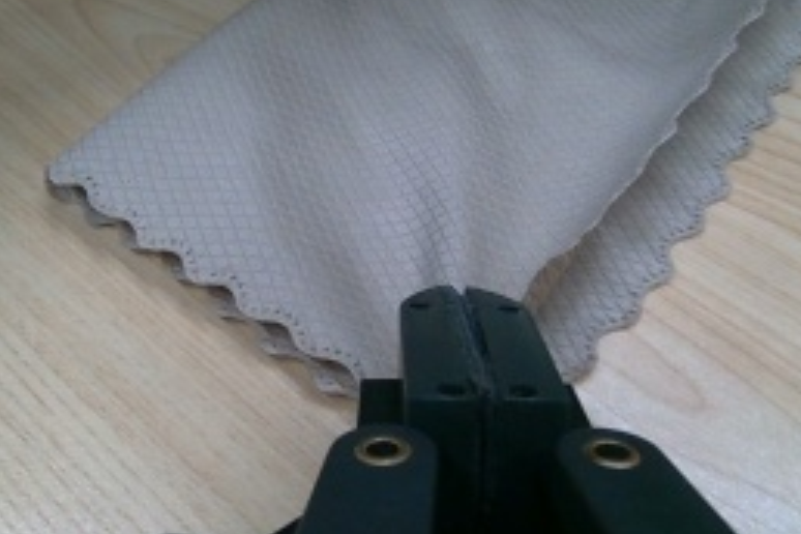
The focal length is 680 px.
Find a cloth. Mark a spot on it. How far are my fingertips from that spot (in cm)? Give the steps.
Where the fingertips would meet: at (455, 374), depth: about 11.2 cm
Cloth: at (464, 116), depth: about 15.5 cm
Forward = object depth - fingertip depth = 15.5 - 11.2 = 4.3 cm
Right of the fingertips: about 0.6 cm
Down from the fingertips: about -5.6 cm
Straight-line distance = sqrt(forward^2 + right^2 + down^2) = sqrt(4.3^2 + 0.6^2 + (-5.6)^2) = 7.1 cm
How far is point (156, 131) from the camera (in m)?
0.143
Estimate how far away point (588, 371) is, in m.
0.127
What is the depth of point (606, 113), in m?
0.161
